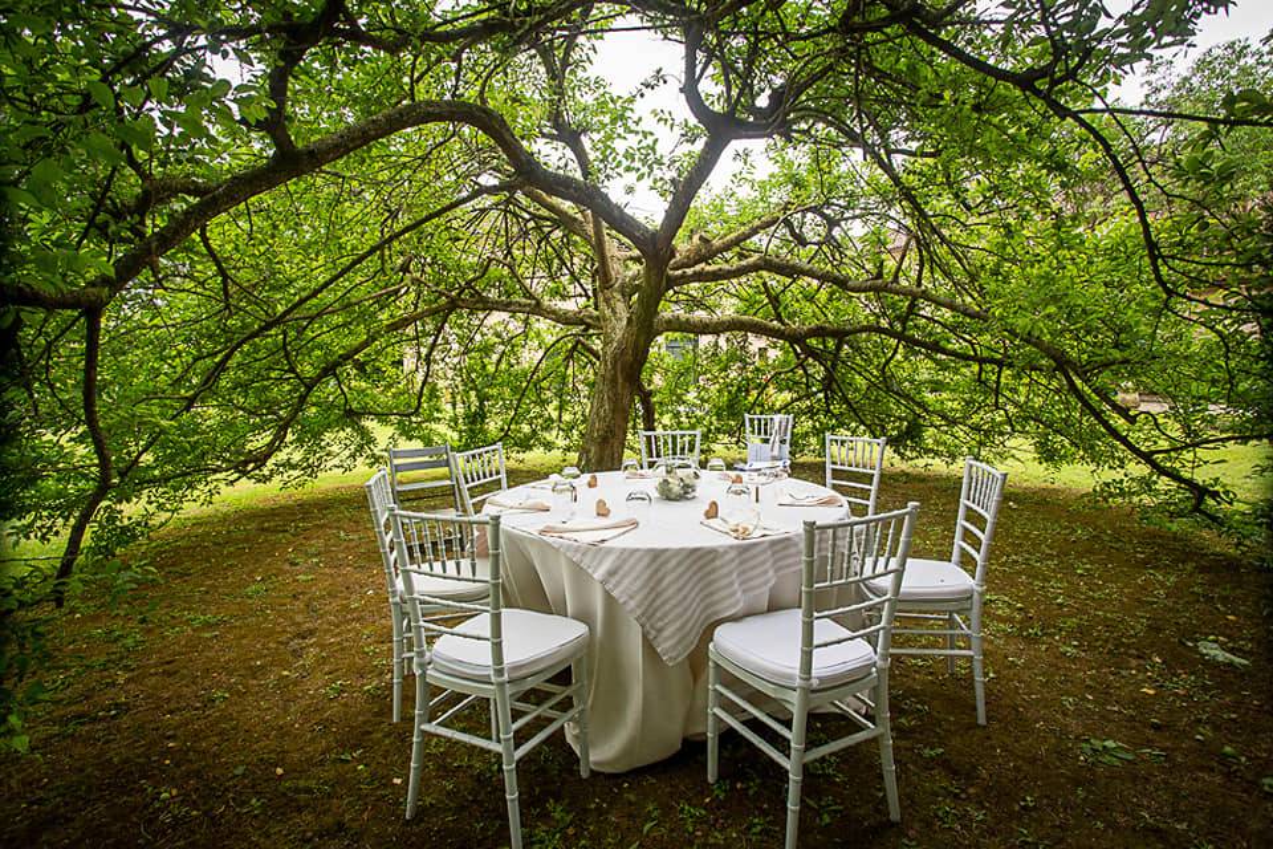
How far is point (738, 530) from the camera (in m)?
2.46
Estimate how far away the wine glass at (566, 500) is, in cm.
309.6
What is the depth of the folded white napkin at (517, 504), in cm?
296.5
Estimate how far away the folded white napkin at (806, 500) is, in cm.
301.8
